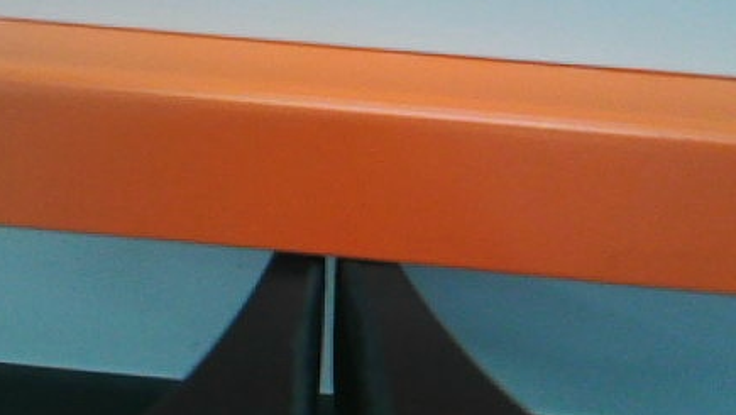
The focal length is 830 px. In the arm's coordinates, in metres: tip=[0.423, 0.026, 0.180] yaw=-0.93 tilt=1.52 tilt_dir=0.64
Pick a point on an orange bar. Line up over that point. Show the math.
Orange bar: at (330, 161)
Where the gripper would land: (334, 291)
Offset right in the picture ≈ -0.002 m
Offset up in the picture ≈ -0.011 m (measured parallel to the ground, though from here the point appears above the landing spot)
Picture right, in the arm's axes = (cos(yaw), sin(yaw)) = (cos(-0.93), sin(-0.93)) = (0.598, -0.802)
Picture up, in the arm's axes = (-sin(yaw), cos(yaw)) = (0.802, 0.598)
Move = offset right × picture right + offset up × picture up = -0.002 × (0.598, -0.802) + (-0.011) × (0.802, 0.598) = (-0.010, -0.005) m
Target = tip + move = (0.423, 0.026) + (-0.010, -0.005) = (0.413, 0.021) m
Distance to move = √((-0.010)² + (-0.005)²) = 0.011 m
Already lined up (within 0.02 m)? 0.011 < 0.02, so yes
